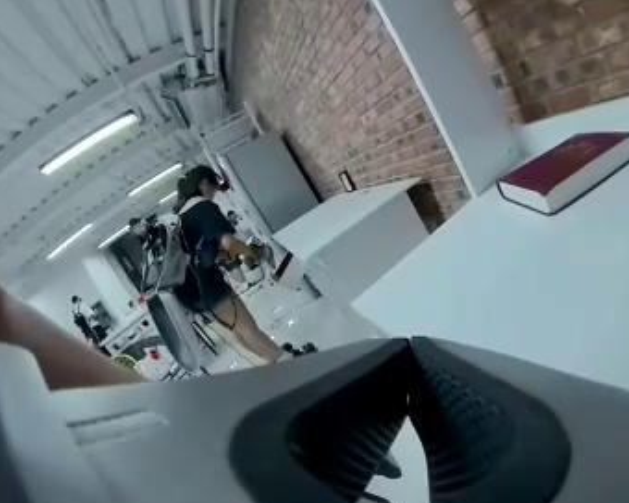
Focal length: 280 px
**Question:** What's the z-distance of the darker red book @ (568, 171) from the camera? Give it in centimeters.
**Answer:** About 29 cm.

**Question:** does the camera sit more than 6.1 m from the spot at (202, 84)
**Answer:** no

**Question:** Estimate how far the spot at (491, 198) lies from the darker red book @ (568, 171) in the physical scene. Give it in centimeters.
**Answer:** Around 19 cm.

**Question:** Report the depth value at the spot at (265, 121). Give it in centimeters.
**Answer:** That's 266 cm.

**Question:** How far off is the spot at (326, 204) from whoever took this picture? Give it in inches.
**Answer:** Roughly 77 in from the viewpoint.

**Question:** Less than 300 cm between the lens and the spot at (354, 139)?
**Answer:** yes

